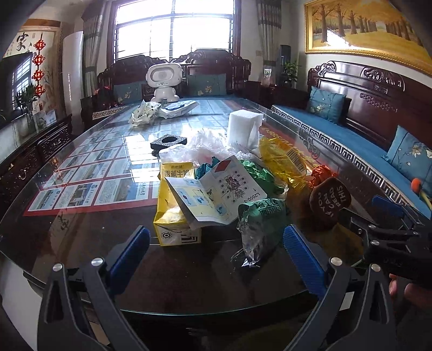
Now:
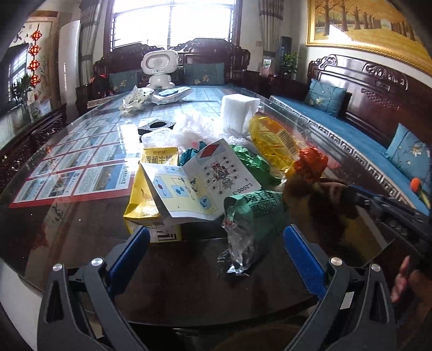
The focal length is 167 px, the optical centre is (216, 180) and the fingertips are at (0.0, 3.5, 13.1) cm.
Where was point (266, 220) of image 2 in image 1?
[272, 223]
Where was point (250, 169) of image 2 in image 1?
[257, 181]
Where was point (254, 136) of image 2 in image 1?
[261, 152]
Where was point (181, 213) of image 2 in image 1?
[204, 218]
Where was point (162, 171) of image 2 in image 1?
[184, 184]
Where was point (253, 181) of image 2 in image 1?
[261, 190]
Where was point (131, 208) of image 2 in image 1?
[159, 215]
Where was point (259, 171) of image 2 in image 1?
[265, 182]
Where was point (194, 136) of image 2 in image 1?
[208, 152]
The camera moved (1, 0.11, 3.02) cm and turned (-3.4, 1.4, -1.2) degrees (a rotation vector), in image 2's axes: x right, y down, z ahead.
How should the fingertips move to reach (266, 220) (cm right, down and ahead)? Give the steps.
Match in image 1: (272, 223)
Lens distortion: small
With the camera's turn undone = (272, 223) rotated by (3.4, -1.4, 1.2) degrees = (266, 213)
Parallax in y = 213 − 220 = -7 px, too small to triangulate
Depth ≈ 11.7 cm
Right of the camera ≈ 3.7 cm
Down from the camera ≈ 3.0 cm
From the fingertips = (right, down, depth) − fingertips = (3.7, 3.0, 11.7) − (0.0, 3.5, 13.1) = (3.7, -0.5, -1.4) cm
Is that point where the fingertips would close? maybe
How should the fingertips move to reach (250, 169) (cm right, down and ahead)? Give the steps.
Match in image 1: (257, 181)
Lens distortion: small
With the camera's turn undone = (257, 181) rotated by (3.4, -1.4, 1.2) degrees = (253, 172)
Parallax in x = 253 − 250 = 3 px, too small to triangulate
Depth ≈ 16.3 cm
Right of the camera = (x − centre x) × depth / focal length = (250 − 216) × 16.3 / 167 = 3.3 cm
Down from the camera = (y − centre y) × depth / focal length = (169 − 180) × 16.3 / 167 = -1.1 cm
From the fingertips = (right, down, depth) − fingertips = (3.3, -1.1, 16.3) − (0.0, 3.5, 13.1) = (3.3, -4.6, 3.2) cm
Is that point where the fingertips would close? no
